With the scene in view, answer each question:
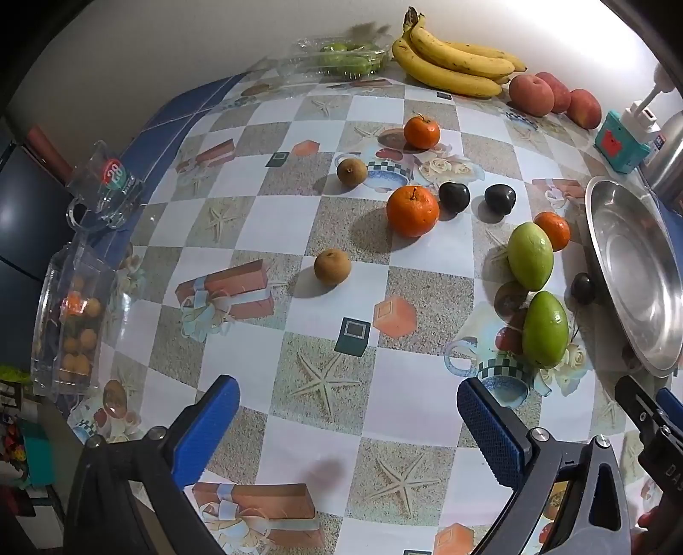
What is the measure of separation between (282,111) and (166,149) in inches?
8.48

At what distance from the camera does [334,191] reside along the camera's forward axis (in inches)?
8.74

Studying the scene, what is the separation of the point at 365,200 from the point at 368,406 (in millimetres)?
166

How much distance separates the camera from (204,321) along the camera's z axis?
7.71 inches

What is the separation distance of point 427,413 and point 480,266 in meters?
0.117

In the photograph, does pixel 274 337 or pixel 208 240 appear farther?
pixel 208 240

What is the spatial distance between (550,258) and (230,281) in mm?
254

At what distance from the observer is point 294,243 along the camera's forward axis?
209 mm

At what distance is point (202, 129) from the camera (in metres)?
0.286

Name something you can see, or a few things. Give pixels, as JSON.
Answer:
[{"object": "glass mug", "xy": [103, 192]}, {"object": "clear container", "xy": [73, 325]}]

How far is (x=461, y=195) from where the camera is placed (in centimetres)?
18.6

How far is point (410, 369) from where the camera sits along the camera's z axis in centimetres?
16.7

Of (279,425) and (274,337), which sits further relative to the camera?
(274,337)

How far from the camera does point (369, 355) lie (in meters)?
0.173

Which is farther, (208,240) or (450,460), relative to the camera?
(208,240)

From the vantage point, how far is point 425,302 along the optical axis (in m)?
0.182

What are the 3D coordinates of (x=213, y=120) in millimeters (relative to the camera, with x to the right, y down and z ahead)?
(-201, -274, 291)

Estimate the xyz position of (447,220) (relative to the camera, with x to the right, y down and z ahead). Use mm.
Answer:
(85, -67, 201)
